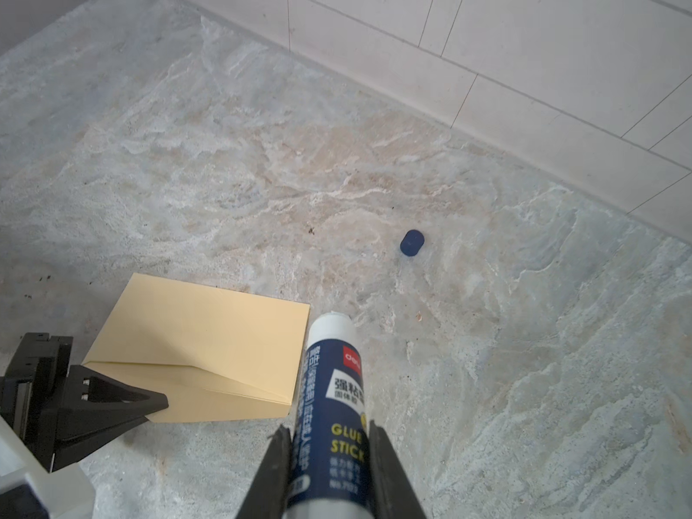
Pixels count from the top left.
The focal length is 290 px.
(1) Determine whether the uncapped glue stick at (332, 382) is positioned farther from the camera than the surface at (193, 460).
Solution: no
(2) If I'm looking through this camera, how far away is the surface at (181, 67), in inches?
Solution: 19.9 in
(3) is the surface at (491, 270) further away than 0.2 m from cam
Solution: yes
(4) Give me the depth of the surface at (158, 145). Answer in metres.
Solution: 0.431 m
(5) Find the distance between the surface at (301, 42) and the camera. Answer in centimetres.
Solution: 55.9 cm
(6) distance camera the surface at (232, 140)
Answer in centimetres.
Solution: 45.1 cm
